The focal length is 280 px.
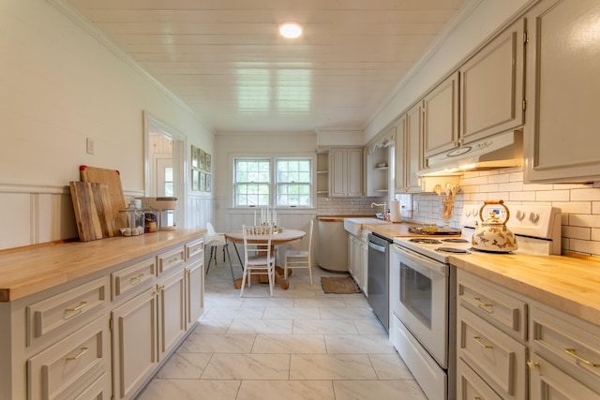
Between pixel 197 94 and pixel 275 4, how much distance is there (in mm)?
1816

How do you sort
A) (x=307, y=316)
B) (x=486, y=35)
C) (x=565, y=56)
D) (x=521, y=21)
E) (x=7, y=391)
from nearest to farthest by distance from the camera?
1. (x=7, y=391)
2. (x=565, y=56)
3. (x=521, y=21)
4. (x=486, y=35)
5. (x=307, y=316)

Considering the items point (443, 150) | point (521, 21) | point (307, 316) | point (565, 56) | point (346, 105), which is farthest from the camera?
point (346, 105)

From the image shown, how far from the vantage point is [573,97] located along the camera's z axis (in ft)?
3.50

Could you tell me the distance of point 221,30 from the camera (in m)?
2.01

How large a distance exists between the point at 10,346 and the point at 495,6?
258cm

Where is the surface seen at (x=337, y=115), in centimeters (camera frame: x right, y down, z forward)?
(54, -124, 409)

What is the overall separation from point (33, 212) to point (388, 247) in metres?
2.39

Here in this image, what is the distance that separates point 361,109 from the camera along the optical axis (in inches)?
149

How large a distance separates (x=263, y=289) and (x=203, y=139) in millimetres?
2538

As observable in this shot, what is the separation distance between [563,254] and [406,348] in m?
1.12

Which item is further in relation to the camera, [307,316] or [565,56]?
[307,316]

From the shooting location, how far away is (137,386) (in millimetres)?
1573

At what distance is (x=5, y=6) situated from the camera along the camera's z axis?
1397 mm

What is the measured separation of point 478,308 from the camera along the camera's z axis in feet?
4.06

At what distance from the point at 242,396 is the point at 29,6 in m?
2.54

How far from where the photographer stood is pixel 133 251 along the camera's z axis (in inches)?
58.4

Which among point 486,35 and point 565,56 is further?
point 486,35

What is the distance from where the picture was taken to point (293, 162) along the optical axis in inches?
204

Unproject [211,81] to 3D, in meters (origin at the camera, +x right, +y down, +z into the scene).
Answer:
(-0.92, -1.23, 2.90)

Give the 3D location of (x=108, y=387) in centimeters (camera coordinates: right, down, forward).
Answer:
(-92, 90, 133)

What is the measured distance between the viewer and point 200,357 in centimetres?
211

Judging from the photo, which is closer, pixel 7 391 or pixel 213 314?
pixel 7 391
